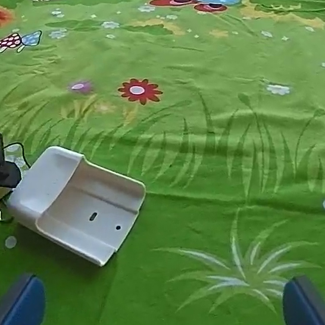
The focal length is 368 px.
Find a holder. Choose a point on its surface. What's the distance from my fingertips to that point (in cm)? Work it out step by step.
Where the fingertips would meet: at (167, 279), depth: about 12.9 cm
Holder: at (82, 213), depth: about 25.5 cm
Ahead = object depth - fingertip depth = 25.5 - 12.9 = 12.6 cm
Right of the fingertips: about -6.0 cm
Down from the fingertips: about -1.2 cm
Distance = sqrt(ahead^2 + right^2 + down^2) = sqrt(12.6^2 + (-6.0)^2 + (-1.2)^2) = 14.0 cm
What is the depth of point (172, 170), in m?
0.274
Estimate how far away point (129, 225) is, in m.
0.249
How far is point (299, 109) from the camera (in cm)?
30.3
